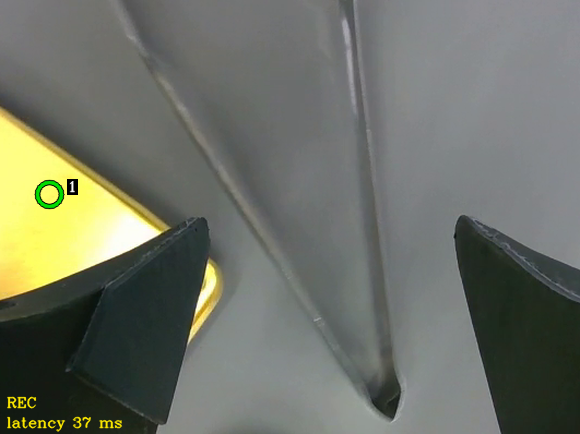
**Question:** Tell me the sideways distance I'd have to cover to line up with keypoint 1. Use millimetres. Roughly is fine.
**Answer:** 140 millimetres to the left

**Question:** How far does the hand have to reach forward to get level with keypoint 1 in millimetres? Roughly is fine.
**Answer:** 44 millimetres

